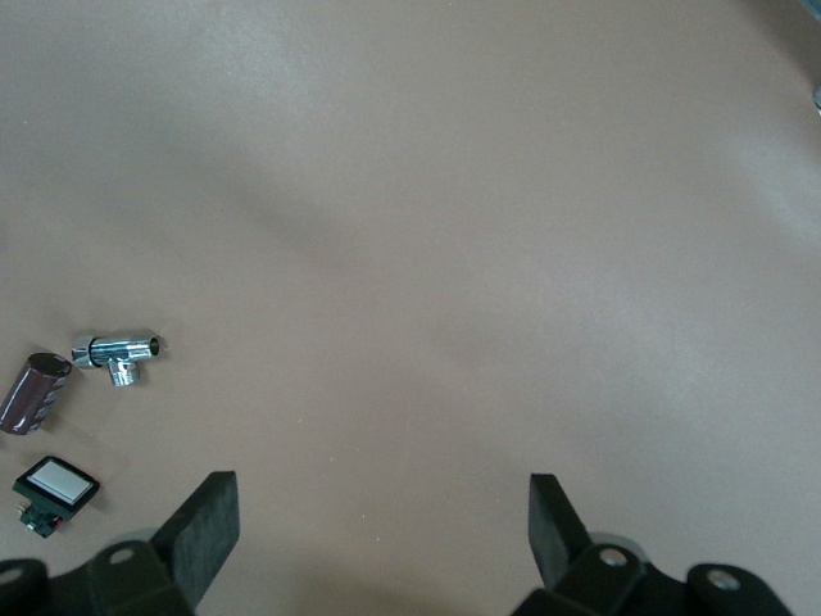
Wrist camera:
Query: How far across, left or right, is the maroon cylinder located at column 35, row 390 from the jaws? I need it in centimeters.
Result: 28.2 centimeters to the left.
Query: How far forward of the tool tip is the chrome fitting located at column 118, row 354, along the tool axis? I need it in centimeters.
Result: Roughly 21.5 centimeters.
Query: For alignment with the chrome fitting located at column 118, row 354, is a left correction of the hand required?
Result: Yes.
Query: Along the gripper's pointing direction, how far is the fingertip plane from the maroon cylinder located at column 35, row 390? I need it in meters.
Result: Roughly 0.214 meters.
